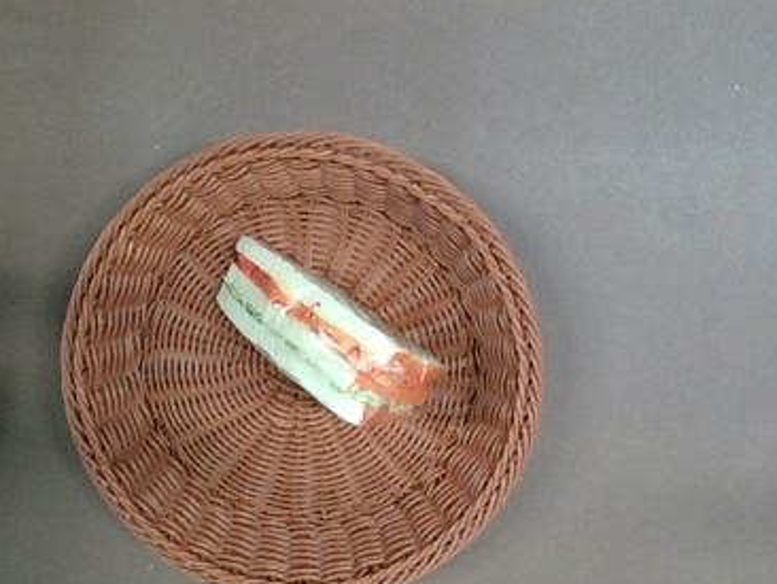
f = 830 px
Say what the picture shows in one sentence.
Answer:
The picture shows a wrapped sandwich lying in a round woven basket on a grey surface.
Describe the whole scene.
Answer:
A round, reddish-brown wicker basket sits on a plain grey surface, seen from above. Inside it lies a single sandwich in clear wrapping, with white bread and layers of red-orange and green filling. The surface around the basket is mostly empty.
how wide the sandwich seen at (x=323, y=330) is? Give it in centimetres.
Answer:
About 5.4cm
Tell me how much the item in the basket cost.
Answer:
Can't tell; no price is visible.
